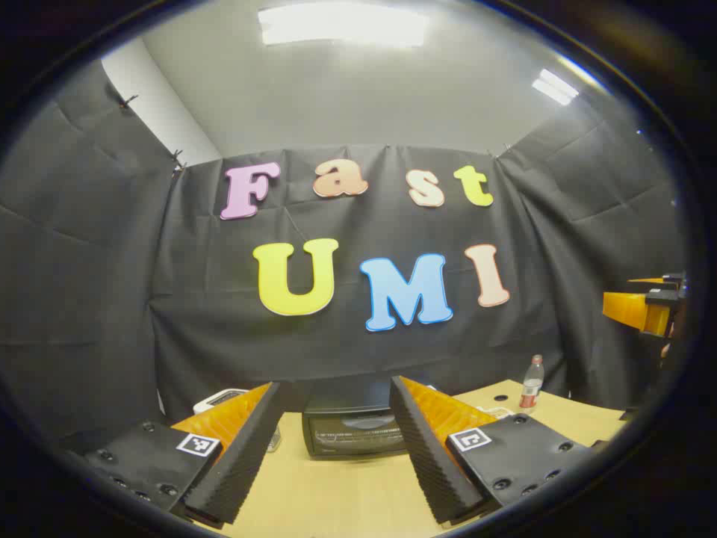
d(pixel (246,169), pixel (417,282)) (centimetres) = 109.7
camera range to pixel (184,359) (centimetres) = 72.5
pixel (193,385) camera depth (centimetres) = 70.5
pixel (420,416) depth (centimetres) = 9.3
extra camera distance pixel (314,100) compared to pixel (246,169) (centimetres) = 64.8
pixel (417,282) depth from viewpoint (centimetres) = 95.9
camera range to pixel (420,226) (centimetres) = 105.7
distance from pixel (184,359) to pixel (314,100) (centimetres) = 254.2
